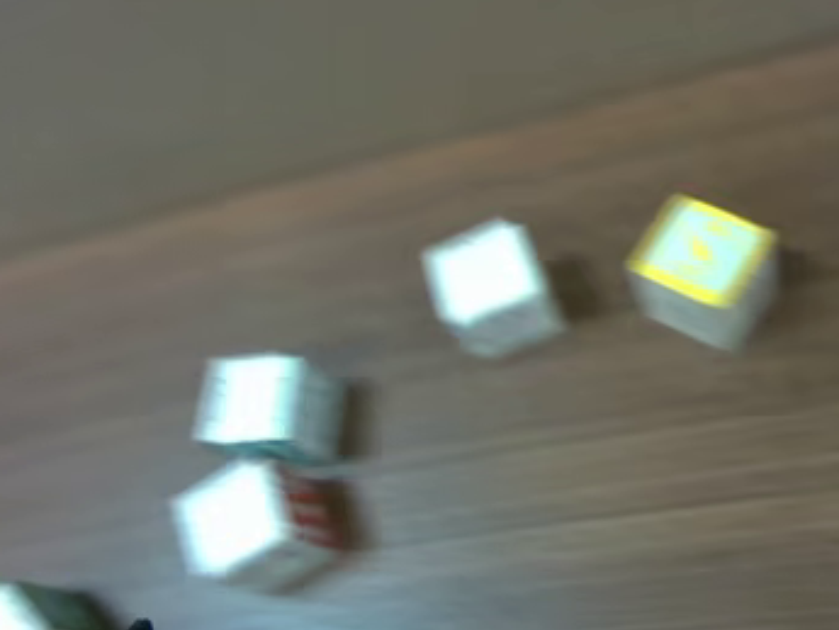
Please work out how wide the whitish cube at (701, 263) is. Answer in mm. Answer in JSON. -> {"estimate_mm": 44}
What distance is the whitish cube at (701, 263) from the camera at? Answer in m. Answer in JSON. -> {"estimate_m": 0.235}
